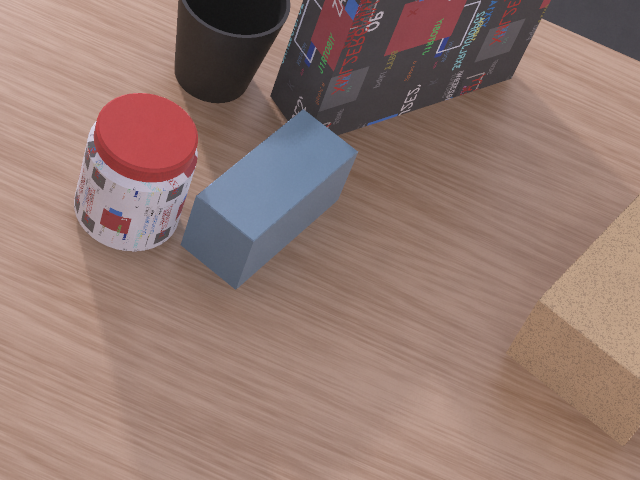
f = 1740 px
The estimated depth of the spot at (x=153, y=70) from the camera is 137 centimetres.
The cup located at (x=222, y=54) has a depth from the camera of 131 centimetres.
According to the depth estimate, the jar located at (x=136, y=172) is 118 centimetres from the camera.
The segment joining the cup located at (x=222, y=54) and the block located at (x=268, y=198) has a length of 13 centimetres.
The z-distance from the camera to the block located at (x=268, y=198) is 124 centimetres.
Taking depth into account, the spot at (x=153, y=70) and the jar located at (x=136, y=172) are 20 centimetres apart.
